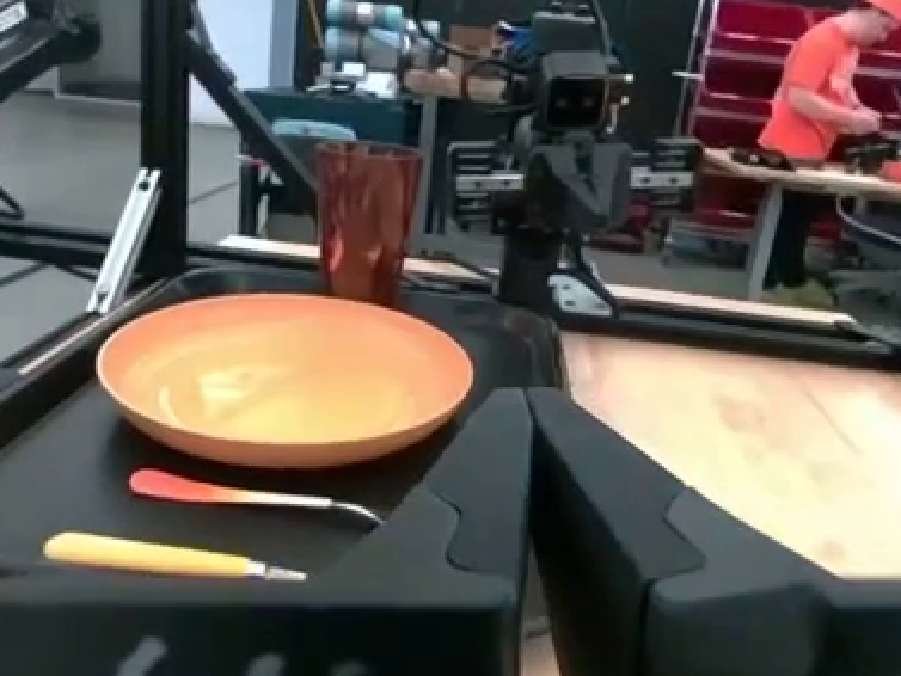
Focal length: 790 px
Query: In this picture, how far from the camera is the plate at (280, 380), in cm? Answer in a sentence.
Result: Seen from the camera, the plate at (280, 380) lies at a depth of 56.0 cm.
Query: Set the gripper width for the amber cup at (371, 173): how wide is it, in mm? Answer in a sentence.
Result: The amber cup at (371, 173) is roughly 74 mm across.
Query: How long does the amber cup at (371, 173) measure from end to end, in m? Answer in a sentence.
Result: Measured along its longest side, the amber cup at (371, 173) is about 0.129 m.
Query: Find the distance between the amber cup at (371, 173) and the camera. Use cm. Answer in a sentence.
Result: The z-distance from the camera to the amber cup at (371, 173) is 62.0 cm.
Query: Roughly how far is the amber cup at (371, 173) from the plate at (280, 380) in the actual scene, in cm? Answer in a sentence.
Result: Going straight from the amber cup at (371, 173) to the plate at (280, 380) covers 17.8 cm.
